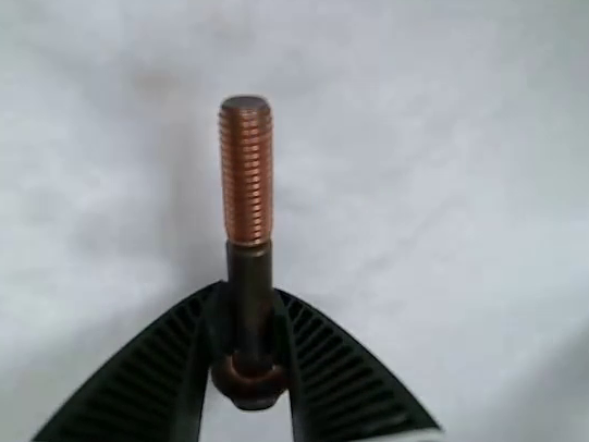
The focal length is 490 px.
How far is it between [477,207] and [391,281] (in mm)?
33

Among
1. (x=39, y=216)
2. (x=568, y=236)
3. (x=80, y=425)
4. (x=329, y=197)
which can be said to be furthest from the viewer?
(x=568, y=236)

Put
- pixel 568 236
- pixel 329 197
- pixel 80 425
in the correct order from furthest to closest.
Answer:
pixel 568 236 → pixel 329 197 → pixel 80 425

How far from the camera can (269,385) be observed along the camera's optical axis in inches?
4.85

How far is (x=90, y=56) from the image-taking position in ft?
0.317

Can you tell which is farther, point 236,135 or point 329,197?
point 329,197

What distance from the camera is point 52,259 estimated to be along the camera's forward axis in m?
0.111

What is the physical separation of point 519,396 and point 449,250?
0.088m

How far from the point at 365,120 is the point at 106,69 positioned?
61 millimetres

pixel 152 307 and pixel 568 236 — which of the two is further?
pixel 568 236

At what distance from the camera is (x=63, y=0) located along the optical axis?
0.091m

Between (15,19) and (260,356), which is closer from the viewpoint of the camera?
(15,19)

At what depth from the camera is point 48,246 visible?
0.359ft

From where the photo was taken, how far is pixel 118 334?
0.125 meters

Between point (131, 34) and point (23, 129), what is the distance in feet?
0.095

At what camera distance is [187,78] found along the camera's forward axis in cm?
10.5

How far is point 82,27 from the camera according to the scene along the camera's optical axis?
0.094 metres

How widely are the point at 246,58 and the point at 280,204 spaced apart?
0.120 ft

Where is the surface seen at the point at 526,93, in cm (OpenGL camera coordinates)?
(6.2, 3.4, -13.6)

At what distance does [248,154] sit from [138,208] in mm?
36

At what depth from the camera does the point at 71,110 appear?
9.9 cm

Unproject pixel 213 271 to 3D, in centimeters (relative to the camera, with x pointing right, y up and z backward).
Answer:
(-2.1, -1.3, -12.7)

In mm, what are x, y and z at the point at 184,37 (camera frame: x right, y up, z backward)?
(-23, 38, -101)
